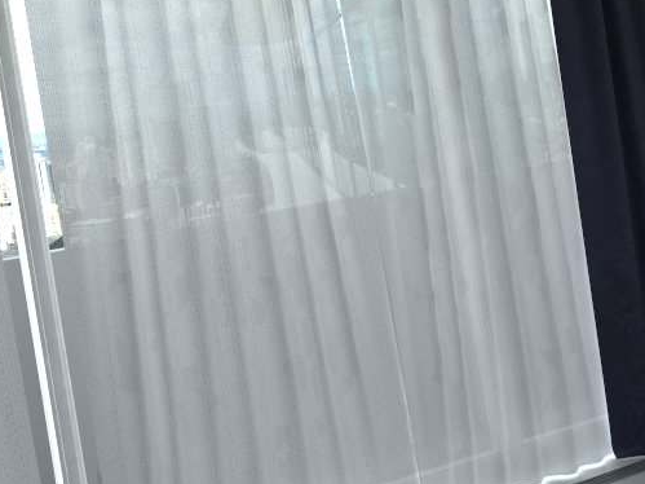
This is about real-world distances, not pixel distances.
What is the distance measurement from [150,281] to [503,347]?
1414 millimetres

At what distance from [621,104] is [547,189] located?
525 millimetres

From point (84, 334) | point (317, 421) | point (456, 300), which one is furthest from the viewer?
point (456, 300)

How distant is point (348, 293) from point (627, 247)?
4.03 feet

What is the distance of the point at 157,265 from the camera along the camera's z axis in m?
3.74

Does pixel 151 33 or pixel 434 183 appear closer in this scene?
pixel 151 33

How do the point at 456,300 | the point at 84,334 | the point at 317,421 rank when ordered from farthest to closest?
the point at 456,300, the point at 317,421, the point at 84,334

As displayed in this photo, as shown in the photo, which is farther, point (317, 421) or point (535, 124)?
point (535, 124)

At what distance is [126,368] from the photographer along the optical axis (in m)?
3.69

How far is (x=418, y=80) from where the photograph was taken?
4.20 meters

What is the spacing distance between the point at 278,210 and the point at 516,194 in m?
0.99

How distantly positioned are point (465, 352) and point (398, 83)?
1.04 meters

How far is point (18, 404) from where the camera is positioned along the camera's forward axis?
11.8 ft

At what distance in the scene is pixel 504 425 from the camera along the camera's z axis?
434 cm

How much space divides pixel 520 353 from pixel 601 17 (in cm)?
138

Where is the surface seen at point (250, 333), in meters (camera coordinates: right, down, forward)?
(-0.25, 0.31, 3.93)

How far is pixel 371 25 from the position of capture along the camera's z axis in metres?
4.16

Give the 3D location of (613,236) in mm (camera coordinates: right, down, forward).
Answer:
(1162, -24, 4538)

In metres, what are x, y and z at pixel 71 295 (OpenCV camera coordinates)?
(-0.83, 0.18, 3.85)

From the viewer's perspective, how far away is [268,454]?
3951mm

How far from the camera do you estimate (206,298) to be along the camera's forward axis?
3826mm

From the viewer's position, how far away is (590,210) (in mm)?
4508

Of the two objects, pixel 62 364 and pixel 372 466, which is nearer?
pixel 62 364
